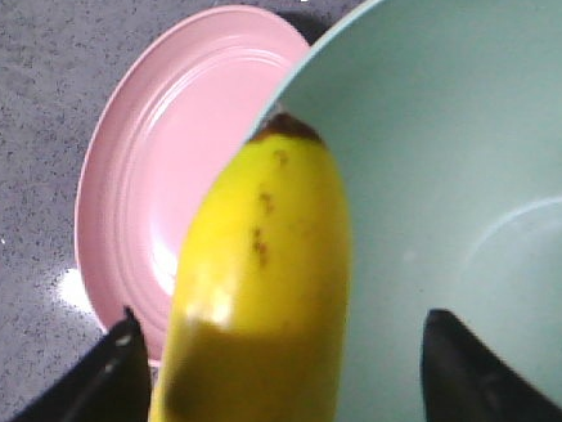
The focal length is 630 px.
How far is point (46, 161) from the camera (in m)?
0.491
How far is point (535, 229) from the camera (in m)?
0.237
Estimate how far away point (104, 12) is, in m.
0.492
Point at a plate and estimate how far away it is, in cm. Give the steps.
Position in the image: (188, 102)
Edges: (95, 310), (241, 5)
Span in pixels = sqrt((241 - 95)^2 + (310 - 5)^2) = 338 px
Actual span ≈ 19.7 cm
Depth = focal length * actual span / span in pixels = 630 * 19.7 / 338 = 36.7 cm
